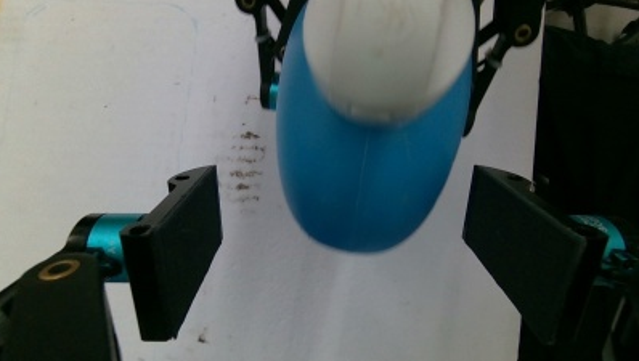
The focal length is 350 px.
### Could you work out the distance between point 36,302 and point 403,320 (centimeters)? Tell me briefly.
Around 26.8 centimeters, point to point.

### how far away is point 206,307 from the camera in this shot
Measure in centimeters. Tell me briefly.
Roughly 29.2 centimeters from the viewpoint.

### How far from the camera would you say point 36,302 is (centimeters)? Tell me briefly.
Estimated at 5.5 centimeters.

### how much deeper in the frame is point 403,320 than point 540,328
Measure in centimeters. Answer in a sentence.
Point 403,320 is farther by 20.3 centimeters.

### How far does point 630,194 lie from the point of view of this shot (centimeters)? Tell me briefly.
About 35.5 centimeters.

